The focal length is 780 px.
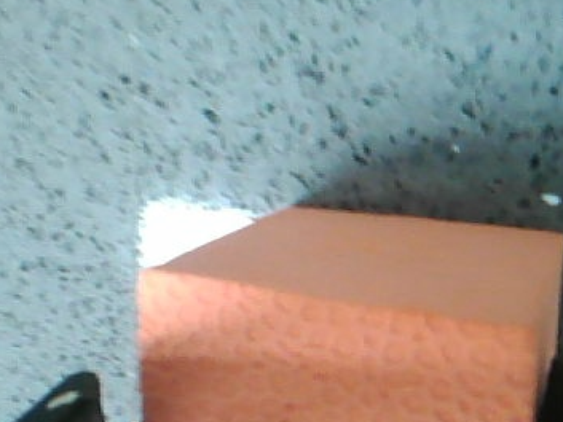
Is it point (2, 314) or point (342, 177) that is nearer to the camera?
point (342, 177)

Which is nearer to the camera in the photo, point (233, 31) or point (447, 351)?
point (447, 351)

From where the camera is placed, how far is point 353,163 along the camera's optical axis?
168mm

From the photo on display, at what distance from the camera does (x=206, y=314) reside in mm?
115

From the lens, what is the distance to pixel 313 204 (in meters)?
0.17

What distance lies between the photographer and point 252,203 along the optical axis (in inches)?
7.01

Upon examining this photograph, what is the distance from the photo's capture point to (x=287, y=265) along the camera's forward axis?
12.4 cm

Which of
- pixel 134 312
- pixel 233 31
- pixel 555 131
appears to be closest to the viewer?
pixel 555 131

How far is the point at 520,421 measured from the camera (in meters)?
0.10

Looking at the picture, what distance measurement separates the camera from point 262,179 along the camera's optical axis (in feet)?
0.58

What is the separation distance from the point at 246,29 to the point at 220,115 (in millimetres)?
20

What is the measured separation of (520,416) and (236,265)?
0.156 feet

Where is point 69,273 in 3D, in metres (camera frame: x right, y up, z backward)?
(-0.053, -0.015, -0.199)

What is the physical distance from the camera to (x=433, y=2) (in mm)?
156

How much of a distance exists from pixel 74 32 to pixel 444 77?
0.286ft

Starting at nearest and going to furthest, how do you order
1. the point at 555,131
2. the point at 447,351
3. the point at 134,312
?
the point at 447,351, the point at 555,131, the point at 134,312

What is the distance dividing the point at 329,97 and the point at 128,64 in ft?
0.16

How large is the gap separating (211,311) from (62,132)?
9.5 centimetres

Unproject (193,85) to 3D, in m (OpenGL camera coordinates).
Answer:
(-0.020, 0.028, -0.178)

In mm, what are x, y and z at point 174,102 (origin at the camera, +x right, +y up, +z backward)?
(-24, 25, -180)

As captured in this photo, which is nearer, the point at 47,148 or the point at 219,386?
the point at 219,386

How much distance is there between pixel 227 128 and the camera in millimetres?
177
